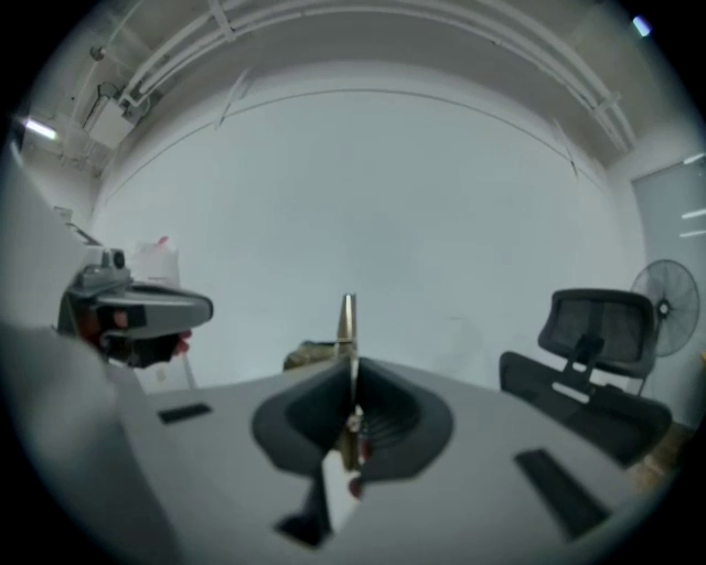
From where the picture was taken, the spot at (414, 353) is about 570 mm away.
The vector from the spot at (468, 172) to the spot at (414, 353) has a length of 790 mm.
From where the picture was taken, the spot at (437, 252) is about 573 mm away.
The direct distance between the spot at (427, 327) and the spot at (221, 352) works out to 897 mm.
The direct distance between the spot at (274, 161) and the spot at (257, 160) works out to 97 mm.
